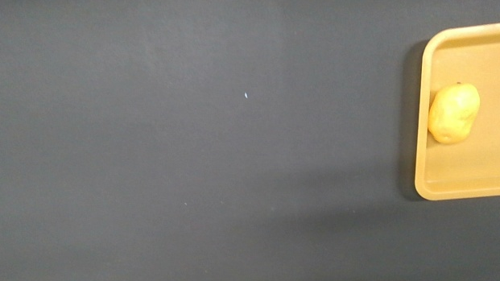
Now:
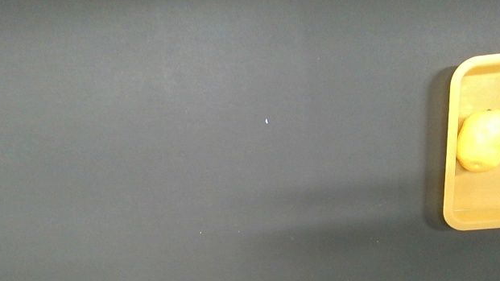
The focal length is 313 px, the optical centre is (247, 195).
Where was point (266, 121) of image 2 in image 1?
[246, 95]
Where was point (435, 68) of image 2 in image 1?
[409, 41]
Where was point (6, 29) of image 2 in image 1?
out of view
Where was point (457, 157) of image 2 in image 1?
[429, 129]
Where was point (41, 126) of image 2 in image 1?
[28, 101]
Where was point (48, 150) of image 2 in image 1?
[37, 125]
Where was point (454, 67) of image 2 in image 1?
[427, 40]
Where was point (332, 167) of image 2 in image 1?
[310, 139]
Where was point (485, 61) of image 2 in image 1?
[457, 35]
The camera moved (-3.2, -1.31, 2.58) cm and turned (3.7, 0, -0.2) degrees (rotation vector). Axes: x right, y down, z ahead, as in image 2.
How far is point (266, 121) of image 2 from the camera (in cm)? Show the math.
In image 1: (246, 95)
Lens distortion: small
With the camera's turn undone = (246, 95) rotated by (-3.7, 0, 0.2) degrees = (246, 117)
Shift in x = 246 - 266 = -20 px
Pixels from centre = 246 - 247 = -1 px
Depth = (focal length × move right - pixels from centre × move ahead) / shift = (313 × (-3.2) - (-1) × 2.58) / (-20) = (-1001.6 - (-2.58)) / (-20) = -999.02 / (-20) = 50.0 cm
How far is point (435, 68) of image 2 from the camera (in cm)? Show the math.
In image 1: (409, 41)
Lens distortion: small
With the camera's turn undone = (409, 41) rotated by (-3.7, 0, 0.2) degrees = (405, 66)
Shift in x = 405 - 435 = -30 px
Pixels from centre = 405 - 247 = 158 px
Depth = (focal length × move right - pixels from centre × move ahead) / shift = (313 × (-3.2) - 158 × 2.58) / (-30) = (-1001.6 - 407.64) / (-30) = -1409.24 / (-30) = 47.0 cm
